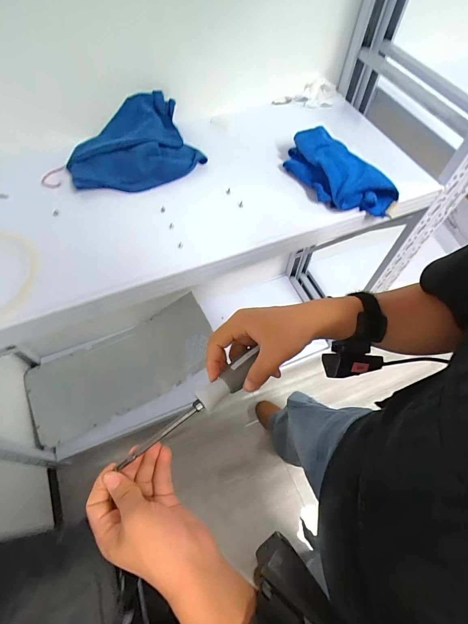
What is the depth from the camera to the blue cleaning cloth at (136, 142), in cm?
61.9
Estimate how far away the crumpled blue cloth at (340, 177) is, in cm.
60.0
